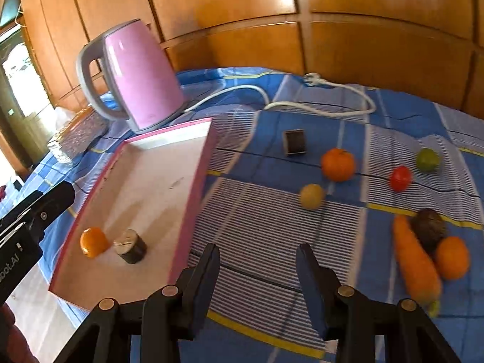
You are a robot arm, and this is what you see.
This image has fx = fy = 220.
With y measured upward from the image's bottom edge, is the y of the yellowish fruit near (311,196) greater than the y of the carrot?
Yes.
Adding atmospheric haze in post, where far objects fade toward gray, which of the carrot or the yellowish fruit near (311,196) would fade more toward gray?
The yellowish fruit.
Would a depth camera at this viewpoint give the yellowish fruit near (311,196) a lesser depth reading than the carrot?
No.
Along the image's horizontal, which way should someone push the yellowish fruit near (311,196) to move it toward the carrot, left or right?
Right.
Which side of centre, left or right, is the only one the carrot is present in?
Right.
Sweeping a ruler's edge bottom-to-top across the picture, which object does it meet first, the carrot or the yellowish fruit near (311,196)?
The carrot.
